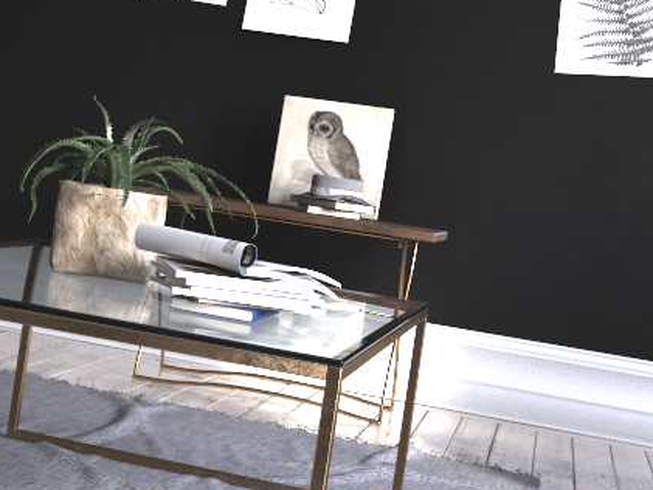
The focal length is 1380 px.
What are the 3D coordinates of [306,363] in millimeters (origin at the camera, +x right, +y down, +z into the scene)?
(-33, 186, 2189)

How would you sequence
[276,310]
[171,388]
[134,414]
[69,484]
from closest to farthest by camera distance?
1. [276,310]
2. [69,484]
3. [134,414]
4. [171,388]

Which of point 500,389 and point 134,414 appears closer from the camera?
point 134,414

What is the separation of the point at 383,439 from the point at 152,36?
2.13 meters

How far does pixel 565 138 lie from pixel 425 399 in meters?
1.19

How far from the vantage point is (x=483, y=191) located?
5649 mm

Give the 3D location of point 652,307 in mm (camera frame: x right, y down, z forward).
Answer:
(1266, 240, 5551)

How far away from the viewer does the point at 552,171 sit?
5.60 m

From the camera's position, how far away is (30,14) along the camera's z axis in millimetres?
5954

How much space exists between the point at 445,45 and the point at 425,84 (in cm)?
18

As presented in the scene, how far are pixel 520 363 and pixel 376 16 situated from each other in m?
1.53

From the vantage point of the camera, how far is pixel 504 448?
16.3 ft

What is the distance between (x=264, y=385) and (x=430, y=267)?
2.74 ft

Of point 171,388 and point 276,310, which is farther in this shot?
point 171,388

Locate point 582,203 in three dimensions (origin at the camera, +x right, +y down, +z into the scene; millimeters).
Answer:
(1010, -167, 5587)

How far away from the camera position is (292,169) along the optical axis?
546 cm

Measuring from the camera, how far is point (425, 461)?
14.6 feet

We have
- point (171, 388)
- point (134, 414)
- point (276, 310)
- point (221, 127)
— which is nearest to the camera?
point (276, 310)

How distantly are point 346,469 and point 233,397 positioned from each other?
1.09 meters

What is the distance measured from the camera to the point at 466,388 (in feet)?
18.5

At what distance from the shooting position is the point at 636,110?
18.2 feet

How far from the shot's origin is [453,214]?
5670 mm
